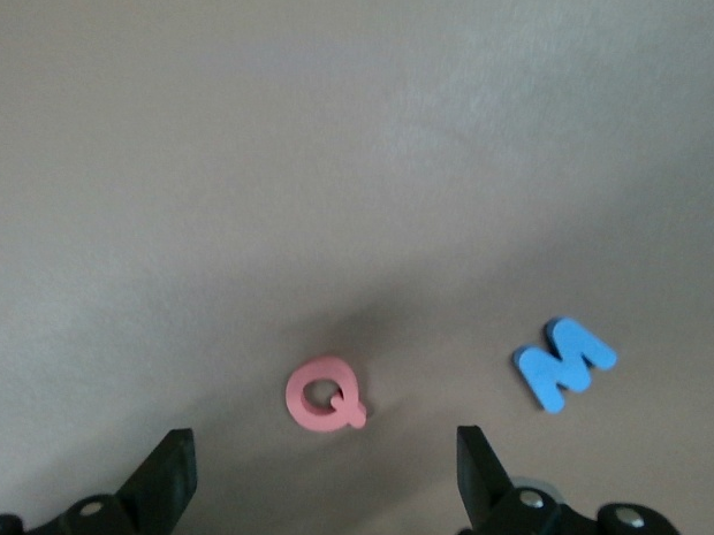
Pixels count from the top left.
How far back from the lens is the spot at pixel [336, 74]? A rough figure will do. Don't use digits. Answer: Nineteen centimetres.
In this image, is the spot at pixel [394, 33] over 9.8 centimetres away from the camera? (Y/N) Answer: Y.
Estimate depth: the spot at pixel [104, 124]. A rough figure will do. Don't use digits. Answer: Nineteen centimetres.
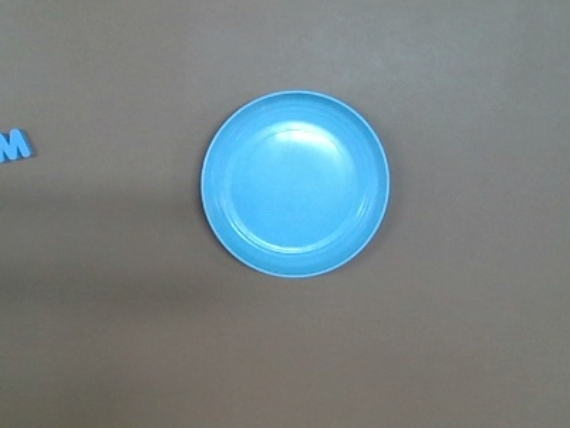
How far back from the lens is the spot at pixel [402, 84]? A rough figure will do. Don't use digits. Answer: Fifty-nine centimetres.
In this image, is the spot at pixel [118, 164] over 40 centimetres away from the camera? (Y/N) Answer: Y.
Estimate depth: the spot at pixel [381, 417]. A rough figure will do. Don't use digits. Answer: Sixty-five centimetres.
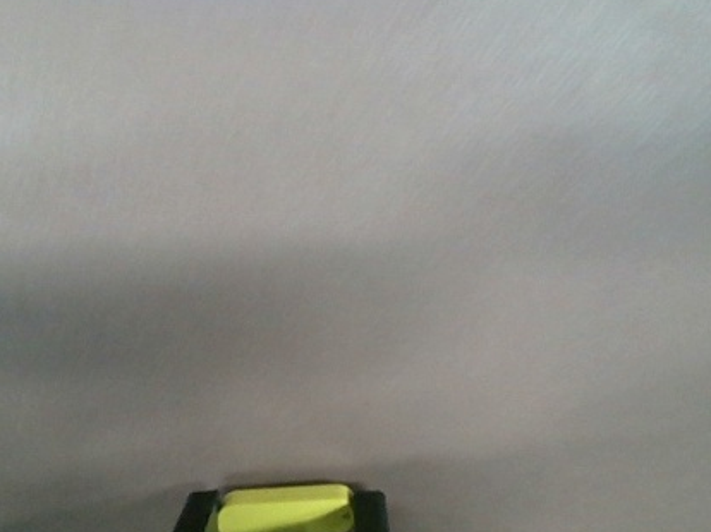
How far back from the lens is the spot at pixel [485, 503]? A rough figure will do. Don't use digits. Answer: Seventeen centimetres.
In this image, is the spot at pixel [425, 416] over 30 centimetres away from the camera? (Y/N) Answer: N.
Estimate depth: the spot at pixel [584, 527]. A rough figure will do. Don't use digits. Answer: Seventeen centimetres.
